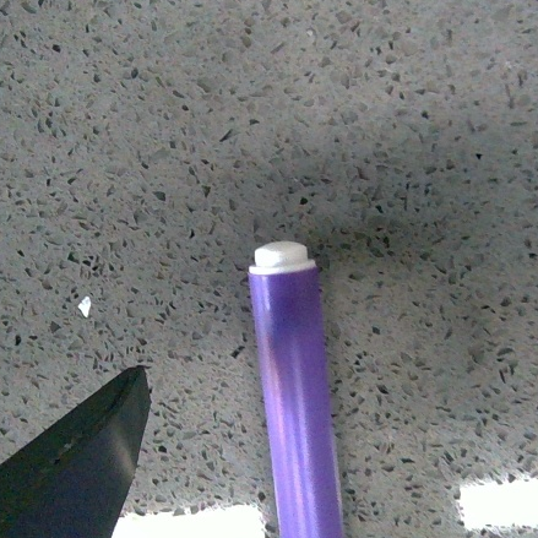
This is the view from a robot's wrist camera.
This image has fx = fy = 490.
- remaining end effector advance to the purple pen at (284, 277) (cm): 1.6
- gripper-frame vertical shift to the purple pen (cm; use signs: + is down): -1.7
- the purple pen side relative to gripper (left/right): left
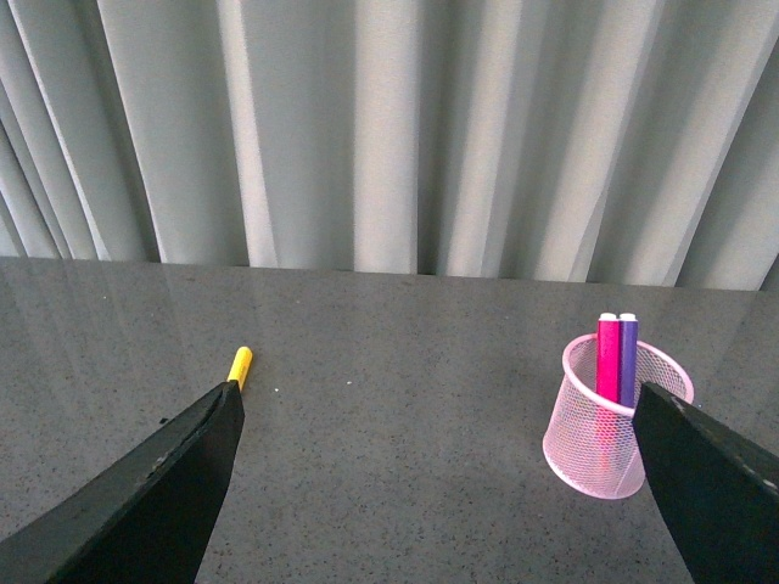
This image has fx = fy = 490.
- remaining end effector advance to the purple pen (cm): 22.2
- the purple pen side relative to gripper (left/right): right
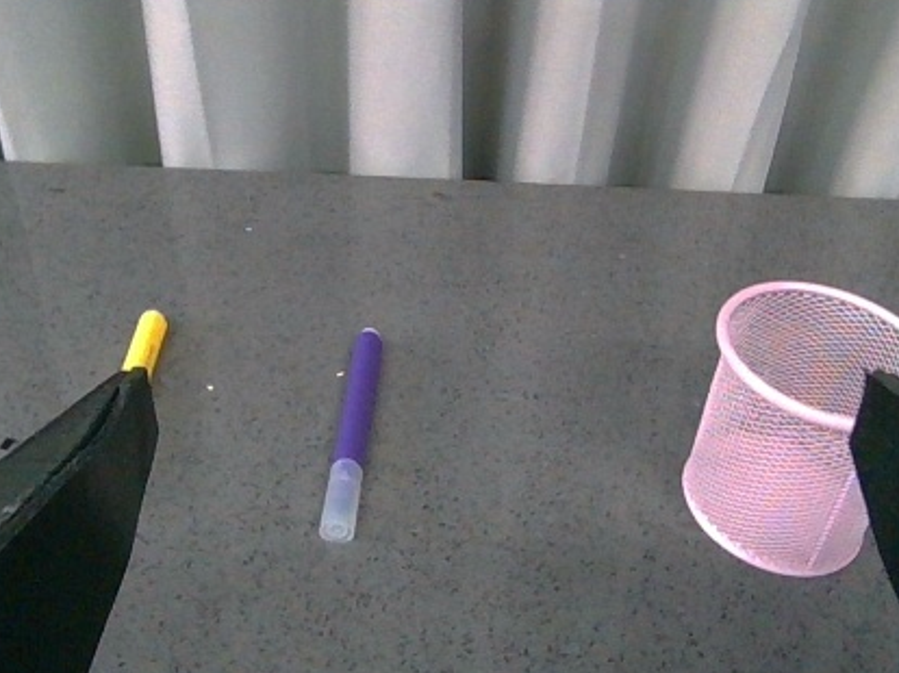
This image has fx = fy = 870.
- remaining end effector advance to the purple pen (cm): 25.1
- the purple pen side relative to gripper (left/right): left
